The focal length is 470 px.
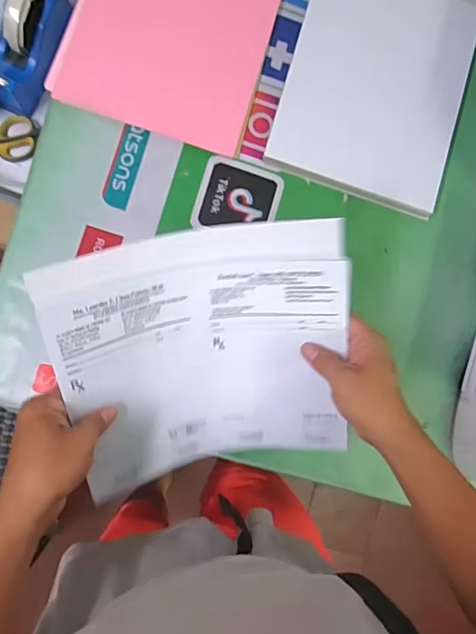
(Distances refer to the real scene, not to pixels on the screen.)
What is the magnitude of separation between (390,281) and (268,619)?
412 millimetres

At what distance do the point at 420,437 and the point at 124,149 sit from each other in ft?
1.433

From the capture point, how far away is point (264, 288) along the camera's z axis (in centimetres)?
43.2

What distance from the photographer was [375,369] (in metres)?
0.405

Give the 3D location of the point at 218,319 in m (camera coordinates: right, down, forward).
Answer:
(-0.019, 0.003, 0.451)

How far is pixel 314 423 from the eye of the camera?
19.42 inches

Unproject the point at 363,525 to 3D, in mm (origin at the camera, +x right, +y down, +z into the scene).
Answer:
(347, 579, 1294)

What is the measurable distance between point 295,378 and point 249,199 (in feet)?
0.742

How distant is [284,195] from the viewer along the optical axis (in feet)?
1.878

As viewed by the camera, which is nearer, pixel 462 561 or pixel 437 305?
pixel 462 561

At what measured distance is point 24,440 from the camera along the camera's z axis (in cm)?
37.5

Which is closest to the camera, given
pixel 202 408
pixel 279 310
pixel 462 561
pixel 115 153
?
pixel 462 561

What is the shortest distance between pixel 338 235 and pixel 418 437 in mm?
184

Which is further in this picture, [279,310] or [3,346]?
[3,346]

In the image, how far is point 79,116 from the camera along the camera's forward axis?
0.538 meters

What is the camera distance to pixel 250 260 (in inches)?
16.75

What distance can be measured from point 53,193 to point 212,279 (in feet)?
0.754

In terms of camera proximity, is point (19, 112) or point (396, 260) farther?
point (19, 112)

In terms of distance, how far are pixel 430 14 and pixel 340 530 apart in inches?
48.50

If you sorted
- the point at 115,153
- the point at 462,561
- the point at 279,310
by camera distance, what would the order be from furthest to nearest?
the point at 115,153 → the point at 279,310 → the point at 462,561

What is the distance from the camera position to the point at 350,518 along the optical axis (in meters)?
1.316

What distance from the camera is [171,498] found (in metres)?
1.208

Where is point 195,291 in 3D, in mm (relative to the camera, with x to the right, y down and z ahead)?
(-39, -23, 438)
